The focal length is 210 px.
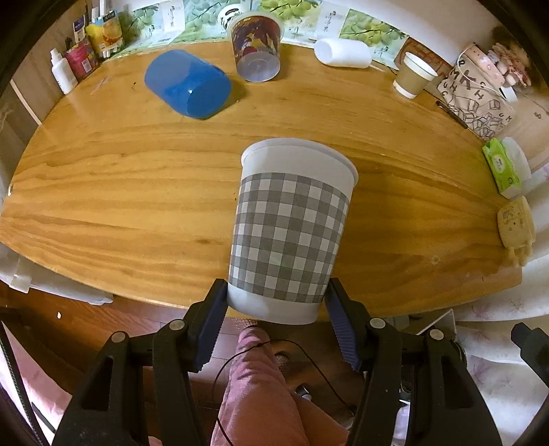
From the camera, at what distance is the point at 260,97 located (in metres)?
0.227

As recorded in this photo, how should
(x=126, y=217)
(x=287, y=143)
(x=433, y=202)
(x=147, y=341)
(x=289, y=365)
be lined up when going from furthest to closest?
(x=289, y=365)
(x=433, y=202)
(x=126, y=217)
(x=287, y=143)
(x=147, y=341)

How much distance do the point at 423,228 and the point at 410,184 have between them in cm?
5.7

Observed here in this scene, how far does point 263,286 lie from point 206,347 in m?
0.037

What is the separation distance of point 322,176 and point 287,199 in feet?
0.065

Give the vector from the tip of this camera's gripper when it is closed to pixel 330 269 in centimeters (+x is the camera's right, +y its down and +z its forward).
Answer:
(2.8, -1.5, -2.6)

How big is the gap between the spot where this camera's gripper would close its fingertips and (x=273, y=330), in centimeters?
79.7

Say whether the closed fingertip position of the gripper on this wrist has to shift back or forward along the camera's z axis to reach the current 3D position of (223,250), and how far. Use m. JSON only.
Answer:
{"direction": "forward", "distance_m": 0.037}

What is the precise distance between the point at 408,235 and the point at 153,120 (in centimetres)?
32.1

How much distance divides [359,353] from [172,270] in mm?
149

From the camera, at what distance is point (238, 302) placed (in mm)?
97

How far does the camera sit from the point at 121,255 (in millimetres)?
153

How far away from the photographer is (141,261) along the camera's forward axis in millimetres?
154

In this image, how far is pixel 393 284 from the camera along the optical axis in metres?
0.177

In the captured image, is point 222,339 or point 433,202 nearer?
point 433,202

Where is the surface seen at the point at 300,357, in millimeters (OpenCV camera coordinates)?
(113, 562, 802)

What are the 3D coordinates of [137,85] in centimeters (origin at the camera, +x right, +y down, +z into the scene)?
(-21.4, -22.4, 21.9)

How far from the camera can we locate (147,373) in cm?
69.6

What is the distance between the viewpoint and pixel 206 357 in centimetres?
7.3

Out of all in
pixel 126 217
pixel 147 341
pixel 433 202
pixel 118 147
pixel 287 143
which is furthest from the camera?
pixel 433 202

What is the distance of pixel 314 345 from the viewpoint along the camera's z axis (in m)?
0.821

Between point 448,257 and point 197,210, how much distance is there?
290 millimetres

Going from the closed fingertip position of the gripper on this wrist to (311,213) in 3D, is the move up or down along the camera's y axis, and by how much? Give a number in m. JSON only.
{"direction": "up", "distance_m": 0.042}

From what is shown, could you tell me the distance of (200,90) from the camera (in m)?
0.166

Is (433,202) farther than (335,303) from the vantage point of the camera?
Yes

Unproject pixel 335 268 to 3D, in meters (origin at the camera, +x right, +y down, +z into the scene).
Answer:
(0.052, 0.033, 0.175)

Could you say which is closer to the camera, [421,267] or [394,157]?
[421,267]
